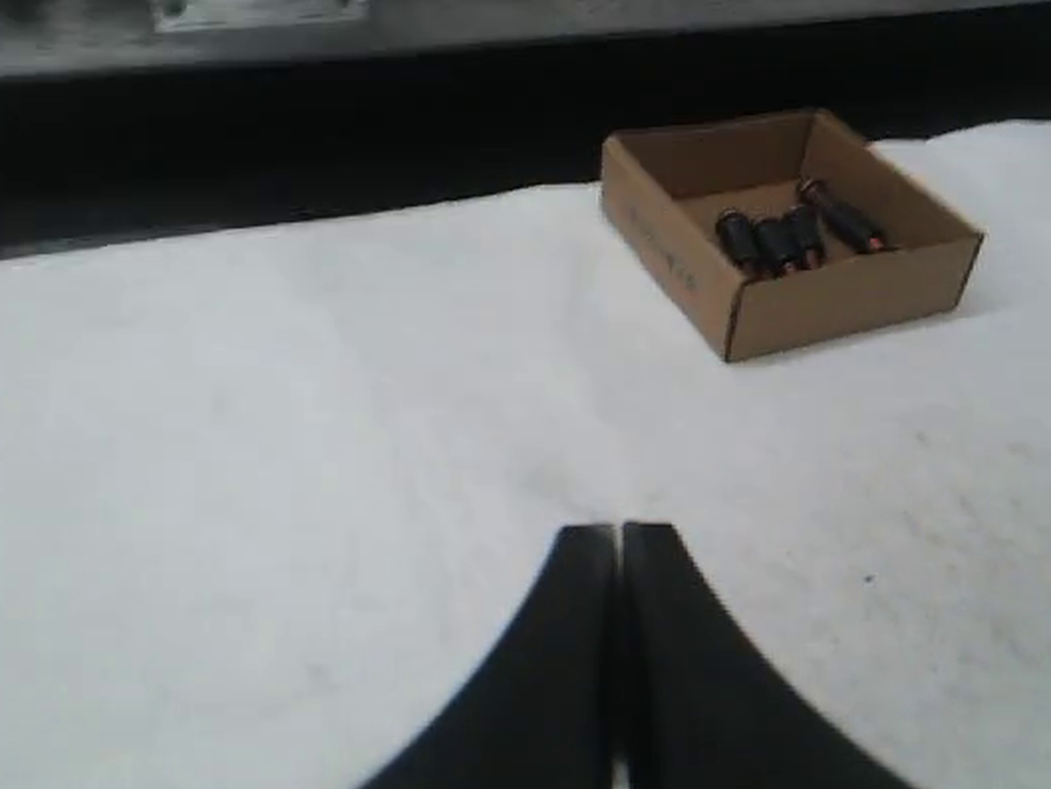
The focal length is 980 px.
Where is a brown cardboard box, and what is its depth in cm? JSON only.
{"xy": [698, 177], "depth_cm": 57.7}
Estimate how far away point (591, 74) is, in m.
0.644
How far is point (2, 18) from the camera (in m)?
0.590
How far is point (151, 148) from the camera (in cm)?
57.7
